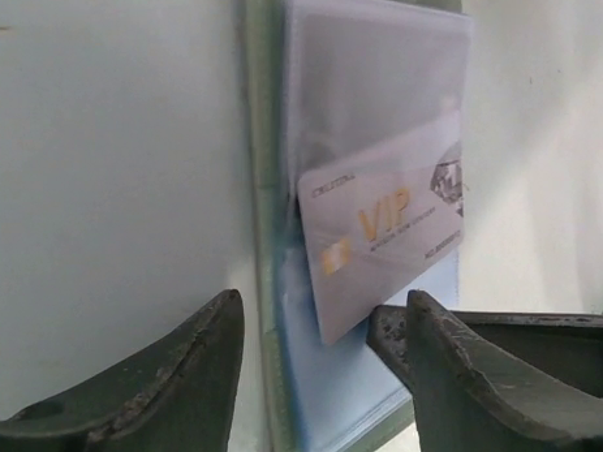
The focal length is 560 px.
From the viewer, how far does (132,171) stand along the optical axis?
12.7cm

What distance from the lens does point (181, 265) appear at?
5.51 inches

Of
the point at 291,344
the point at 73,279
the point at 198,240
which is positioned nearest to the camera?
the point at 73,279

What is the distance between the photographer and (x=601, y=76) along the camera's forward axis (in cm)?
34.2

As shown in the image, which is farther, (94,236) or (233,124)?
(233,124)

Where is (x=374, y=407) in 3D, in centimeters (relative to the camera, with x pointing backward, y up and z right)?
(-19.8, -6.5, 2.6)

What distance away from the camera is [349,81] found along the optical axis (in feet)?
0.530

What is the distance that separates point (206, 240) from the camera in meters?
0.144

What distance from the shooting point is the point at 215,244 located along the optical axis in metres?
0.147

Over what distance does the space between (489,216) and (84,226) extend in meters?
0.191

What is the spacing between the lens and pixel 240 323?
0.141 meters

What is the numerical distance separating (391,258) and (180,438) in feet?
0.376

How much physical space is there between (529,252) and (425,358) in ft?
0.690

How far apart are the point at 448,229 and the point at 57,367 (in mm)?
146

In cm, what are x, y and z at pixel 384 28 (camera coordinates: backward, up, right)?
(-16.9, 6.0, 2.5)

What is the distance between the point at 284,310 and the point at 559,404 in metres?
0.098

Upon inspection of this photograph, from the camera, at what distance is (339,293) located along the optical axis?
0.171 meters

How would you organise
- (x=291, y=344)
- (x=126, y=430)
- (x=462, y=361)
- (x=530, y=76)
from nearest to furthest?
1. (x=126, y=430)
2. (x=462, y=361)
3. (x=291, y=344)
4. (x=530, y=76)

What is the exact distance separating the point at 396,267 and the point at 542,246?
159 mm

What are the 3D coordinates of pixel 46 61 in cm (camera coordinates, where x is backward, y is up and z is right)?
(-11.1, 3.2, -5.0)

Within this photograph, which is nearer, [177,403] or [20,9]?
[177,403]

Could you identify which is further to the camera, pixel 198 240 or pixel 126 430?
pixel 198 240

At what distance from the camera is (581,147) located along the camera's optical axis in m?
0.334
